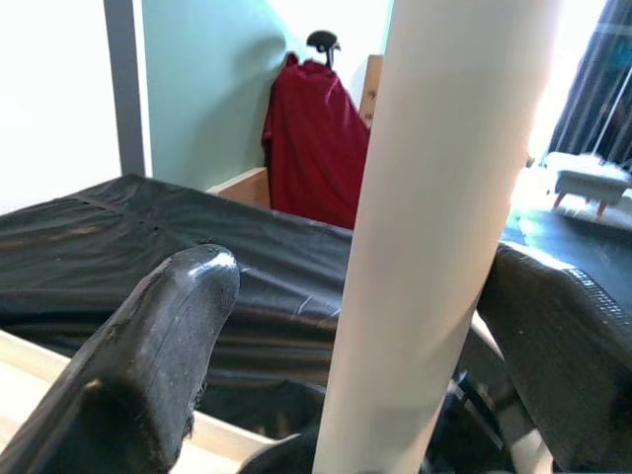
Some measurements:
* **point (397,364) camera depth:** 3.3 inches
* **which farther point (597,307) or point (51,320):** point (51,320)
* **range to point (339,378):** 3.7 inches
* **point (102,16) distance from lens:** 29.3 inches
